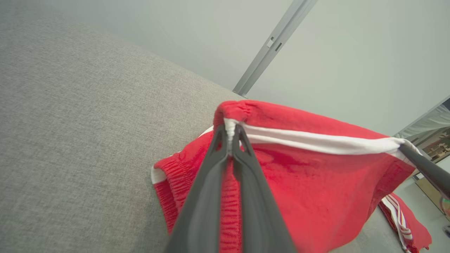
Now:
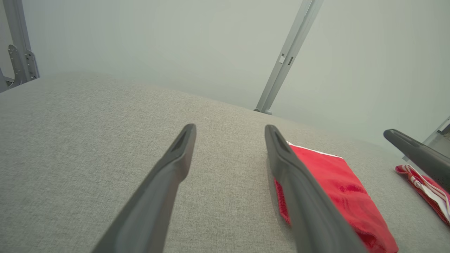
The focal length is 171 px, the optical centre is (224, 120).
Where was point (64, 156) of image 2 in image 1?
out of view
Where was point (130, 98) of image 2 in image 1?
[77, 44]
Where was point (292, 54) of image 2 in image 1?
[281, 40]
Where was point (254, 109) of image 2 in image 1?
[231, 91]
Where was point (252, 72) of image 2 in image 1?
[237, 50]
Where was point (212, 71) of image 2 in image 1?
[192, 38]
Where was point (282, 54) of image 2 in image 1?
[271, 37]
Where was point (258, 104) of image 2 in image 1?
[237, 86]
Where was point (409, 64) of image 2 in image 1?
[382, 76]
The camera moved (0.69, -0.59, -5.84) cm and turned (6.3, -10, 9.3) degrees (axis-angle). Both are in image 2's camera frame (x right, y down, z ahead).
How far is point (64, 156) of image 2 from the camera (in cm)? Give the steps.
Match in image 1: out of view, so can't triangulate
Depth ≈ 20.4 cm
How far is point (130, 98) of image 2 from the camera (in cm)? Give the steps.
Match in image 1: (77, 44)
Lens distortion: too large to triangulate
Depth ≈ 34.3 cm
